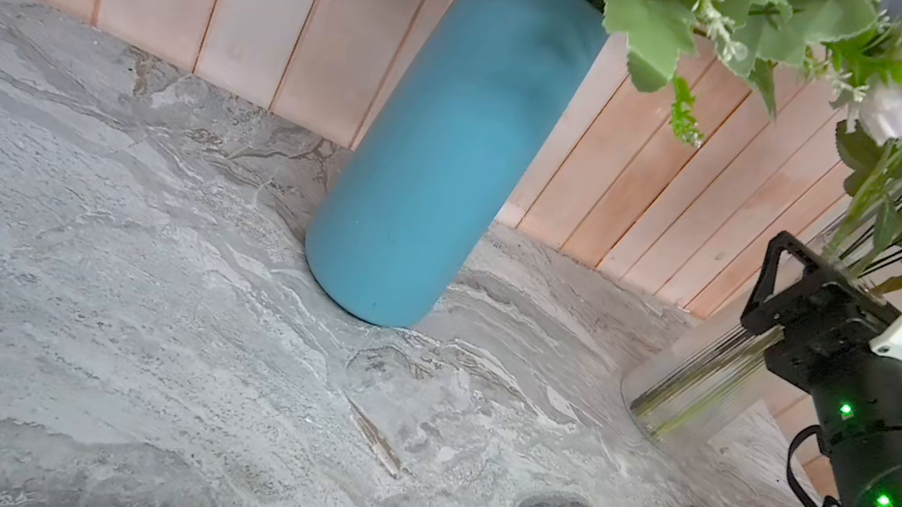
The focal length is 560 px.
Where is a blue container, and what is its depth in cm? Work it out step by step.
Position in the image: (494, 76)
Edge pixels: (392, 95), (519, 178)
Span in the image = √((519 − 392)² + (178 − 95)²) = 152 px
True span ≈ 8.3 cm
Distance from the camera = focal length × true span / span in the image = 560 × 8.3 / 152 = 30.6 cm
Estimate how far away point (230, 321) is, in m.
0.313
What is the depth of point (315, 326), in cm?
34.8
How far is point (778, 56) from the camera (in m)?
0.241
